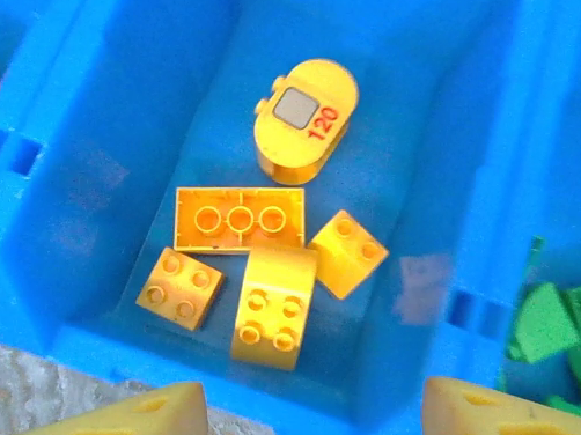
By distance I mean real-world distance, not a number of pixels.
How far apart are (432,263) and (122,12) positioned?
0.139m

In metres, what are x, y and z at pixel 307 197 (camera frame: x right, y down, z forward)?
(0.010, -0.011, 0.254)

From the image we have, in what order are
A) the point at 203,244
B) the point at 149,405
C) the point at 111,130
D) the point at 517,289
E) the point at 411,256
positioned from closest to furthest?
the point at 149,405
the point at 517,289
the point at 111,130
the point at 411,256
the point at 203,244

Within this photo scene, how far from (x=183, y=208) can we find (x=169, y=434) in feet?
0.543

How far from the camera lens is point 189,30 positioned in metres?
0.209

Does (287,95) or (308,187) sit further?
(308,187)

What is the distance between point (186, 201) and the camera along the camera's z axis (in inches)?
9.07

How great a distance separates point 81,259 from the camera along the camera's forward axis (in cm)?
18.2

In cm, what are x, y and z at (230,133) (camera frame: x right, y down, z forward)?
(-3.4, -4.8, 26.1)

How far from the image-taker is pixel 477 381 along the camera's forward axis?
0.430 feet

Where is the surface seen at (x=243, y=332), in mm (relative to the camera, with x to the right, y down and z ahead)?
(-22, 54, 210)

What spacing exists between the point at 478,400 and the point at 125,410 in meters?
0.062

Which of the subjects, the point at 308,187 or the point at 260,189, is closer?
the point at 260,189

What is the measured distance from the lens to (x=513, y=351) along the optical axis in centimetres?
21.2

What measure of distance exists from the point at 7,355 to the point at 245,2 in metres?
0.234

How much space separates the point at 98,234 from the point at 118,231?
0.018 m

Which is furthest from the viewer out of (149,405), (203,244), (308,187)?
(308,187)

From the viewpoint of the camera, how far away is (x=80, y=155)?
0.160m

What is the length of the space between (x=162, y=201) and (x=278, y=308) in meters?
0.091

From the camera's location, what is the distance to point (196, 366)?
190 millimetres

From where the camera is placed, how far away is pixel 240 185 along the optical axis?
254 millimetres

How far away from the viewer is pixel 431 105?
0.266 meters

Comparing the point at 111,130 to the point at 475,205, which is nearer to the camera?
the point at 475,205
